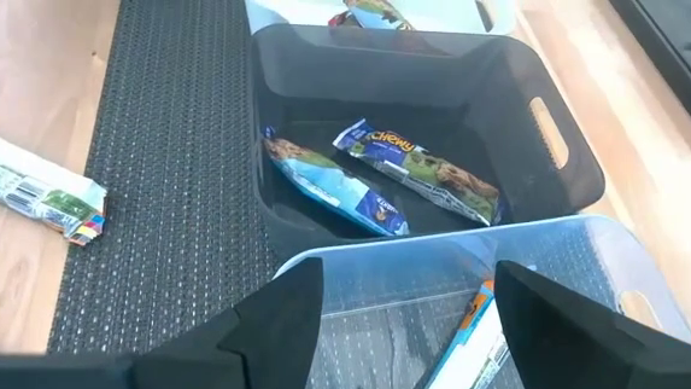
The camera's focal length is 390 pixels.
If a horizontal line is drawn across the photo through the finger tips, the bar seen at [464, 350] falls below it.
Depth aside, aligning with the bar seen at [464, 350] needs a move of 1.6 inches to the right and 3.5 inches down.
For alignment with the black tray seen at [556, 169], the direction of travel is right.
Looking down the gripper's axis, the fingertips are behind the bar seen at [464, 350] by 3.2 inches.
